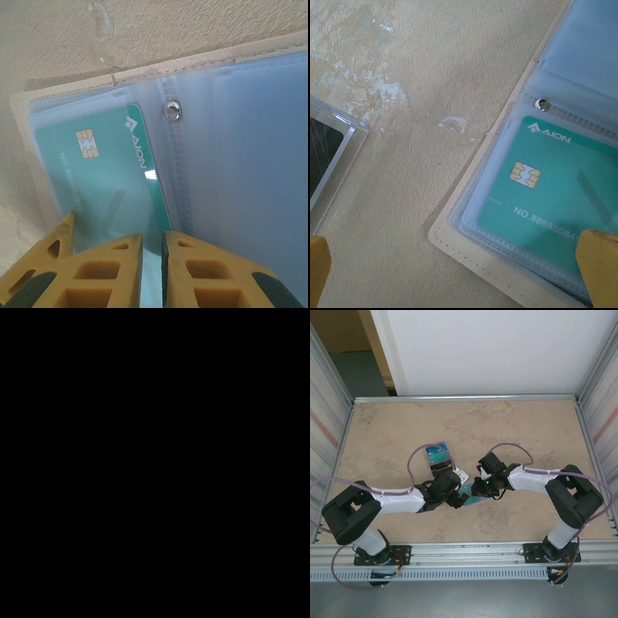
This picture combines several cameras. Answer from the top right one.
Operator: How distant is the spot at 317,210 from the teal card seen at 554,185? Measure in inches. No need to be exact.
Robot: 5 inches
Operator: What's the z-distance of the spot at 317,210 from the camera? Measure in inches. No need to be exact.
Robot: 5 inches
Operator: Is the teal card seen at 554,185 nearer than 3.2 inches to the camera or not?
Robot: no
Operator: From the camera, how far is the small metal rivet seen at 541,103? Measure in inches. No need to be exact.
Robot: 5 inches
